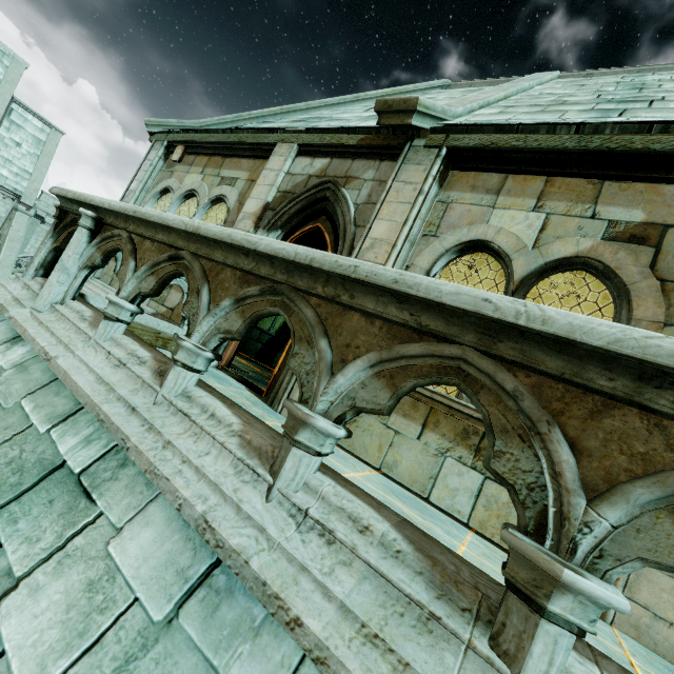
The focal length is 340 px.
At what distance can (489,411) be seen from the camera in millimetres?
1229

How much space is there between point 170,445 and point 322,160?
198 inches

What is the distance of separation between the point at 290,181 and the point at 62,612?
5.64 meters

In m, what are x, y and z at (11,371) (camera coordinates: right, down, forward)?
(-2.22, 0.23, 2.29)

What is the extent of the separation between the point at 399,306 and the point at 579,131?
12.2 ft

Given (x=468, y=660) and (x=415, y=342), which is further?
(x=415, y=342)

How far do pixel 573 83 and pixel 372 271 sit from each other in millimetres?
9043

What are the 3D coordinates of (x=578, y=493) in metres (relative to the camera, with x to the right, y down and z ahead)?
(0.73, 0.47, 1.02)

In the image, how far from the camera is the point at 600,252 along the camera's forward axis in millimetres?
3291

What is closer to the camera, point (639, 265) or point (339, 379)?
point (339, 379)

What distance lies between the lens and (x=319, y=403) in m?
1.51

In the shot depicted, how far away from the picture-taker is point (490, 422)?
1209 mm

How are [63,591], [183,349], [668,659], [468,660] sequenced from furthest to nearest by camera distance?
[668,659] → [183,349] → [63,591] → [468,660]

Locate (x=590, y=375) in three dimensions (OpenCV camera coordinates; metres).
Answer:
(0.82, 0.12, 1.09)

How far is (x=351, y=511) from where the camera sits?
1354 millimetres

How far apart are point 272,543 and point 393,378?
2.62ft

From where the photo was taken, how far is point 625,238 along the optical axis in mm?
3246

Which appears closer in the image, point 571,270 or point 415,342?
point 415,342

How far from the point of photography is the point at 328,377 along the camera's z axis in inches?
60.3

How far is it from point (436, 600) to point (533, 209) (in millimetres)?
3935

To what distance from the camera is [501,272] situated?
12.4 ft

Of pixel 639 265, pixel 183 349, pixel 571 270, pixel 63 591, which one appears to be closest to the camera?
pixel 63 591

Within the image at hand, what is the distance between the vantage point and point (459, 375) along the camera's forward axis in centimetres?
131
